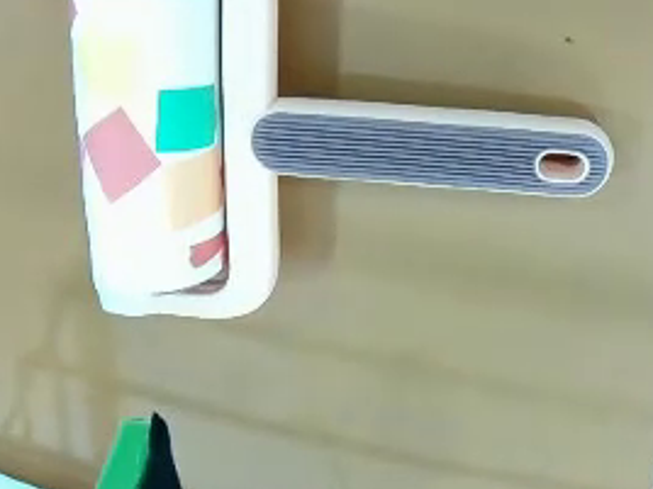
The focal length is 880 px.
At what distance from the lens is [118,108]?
0.809 ft

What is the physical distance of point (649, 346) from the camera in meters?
0.291

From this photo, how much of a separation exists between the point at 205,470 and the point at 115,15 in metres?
0.209

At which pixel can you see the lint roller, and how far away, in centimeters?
(198,149), 25.9 centimeters

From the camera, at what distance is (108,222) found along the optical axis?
26.7cm

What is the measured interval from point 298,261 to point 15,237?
12.7cm

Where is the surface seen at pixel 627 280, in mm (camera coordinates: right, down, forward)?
(100, 13, 285)

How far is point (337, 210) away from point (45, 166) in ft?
0.398

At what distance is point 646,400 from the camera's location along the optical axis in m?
0.299

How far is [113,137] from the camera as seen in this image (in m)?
0.251

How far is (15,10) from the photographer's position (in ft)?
1.040

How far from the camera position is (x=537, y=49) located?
264mm

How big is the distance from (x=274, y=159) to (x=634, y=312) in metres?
0.132

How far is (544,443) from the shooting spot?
318 millimetres

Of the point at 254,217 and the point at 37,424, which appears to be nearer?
the point at 254,217

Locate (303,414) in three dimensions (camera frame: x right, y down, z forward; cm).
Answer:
(-1.0, 6.7, 34.4)
